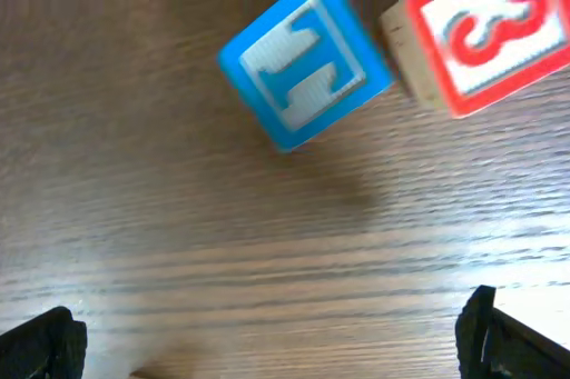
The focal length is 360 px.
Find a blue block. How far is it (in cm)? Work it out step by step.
Pixel: (303, 69)
Edges: (245, 102), (360, 26)
Size in pixels = sqrt((360 - 245)^2 + (102 - 26)^2) = 138 px
True size: about 3.1 cm
Depth = focal length * true size / size in pixels = 360 * 3.1 / 138 = 8.1 cm
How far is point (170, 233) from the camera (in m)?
0.14
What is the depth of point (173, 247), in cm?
14.2
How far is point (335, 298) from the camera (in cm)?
14.1
